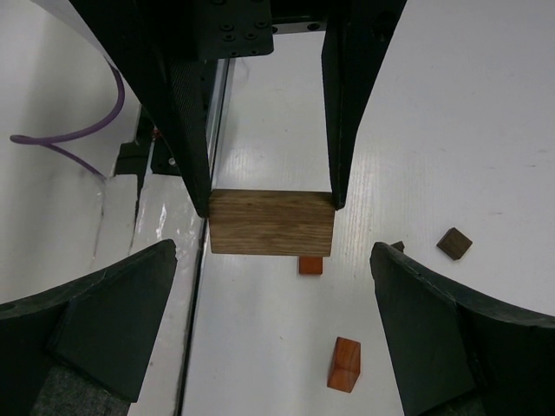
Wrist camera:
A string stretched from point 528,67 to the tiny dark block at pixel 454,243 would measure 30.5 cm.
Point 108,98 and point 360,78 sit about 51.6 cm from each other.
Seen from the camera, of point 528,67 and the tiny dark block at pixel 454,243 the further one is point 528,67.
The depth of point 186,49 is 14.1 cm.
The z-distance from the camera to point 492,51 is 51.2 cm.
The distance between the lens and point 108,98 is 52.3 cm.
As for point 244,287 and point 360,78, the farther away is point 244,287.
